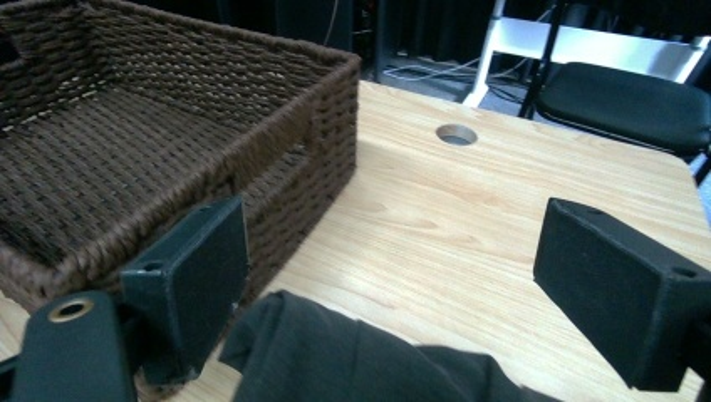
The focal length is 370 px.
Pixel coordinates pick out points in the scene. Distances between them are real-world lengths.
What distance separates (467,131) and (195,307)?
442mm

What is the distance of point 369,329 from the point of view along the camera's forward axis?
0.210 meters

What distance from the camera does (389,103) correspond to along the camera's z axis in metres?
0.505

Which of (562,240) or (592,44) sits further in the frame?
(592,44)

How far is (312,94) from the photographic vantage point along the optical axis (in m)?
0.250

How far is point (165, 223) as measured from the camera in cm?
16.3

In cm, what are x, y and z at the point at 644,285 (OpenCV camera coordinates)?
(5.0, 1.5, 6.3)

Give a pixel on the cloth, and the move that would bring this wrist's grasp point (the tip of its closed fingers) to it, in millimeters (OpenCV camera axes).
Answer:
(352,359), offset (-10, 74, 72)

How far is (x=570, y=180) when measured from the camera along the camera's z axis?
15.06 inches

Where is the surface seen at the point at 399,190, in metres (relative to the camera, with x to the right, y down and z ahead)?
(0.045, -0.010, 0.363)

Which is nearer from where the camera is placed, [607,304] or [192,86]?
[607,304]

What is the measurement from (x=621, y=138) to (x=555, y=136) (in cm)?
55.9

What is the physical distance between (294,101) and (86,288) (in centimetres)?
15.3

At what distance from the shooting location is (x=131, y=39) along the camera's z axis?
0.423 metres

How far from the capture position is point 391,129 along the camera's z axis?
1.480 feet

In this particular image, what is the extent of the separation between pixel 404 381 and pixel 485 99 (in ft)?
6.343

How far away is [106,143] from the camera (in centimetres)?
40.1

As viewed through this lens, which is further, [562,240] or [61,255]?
[61,255]
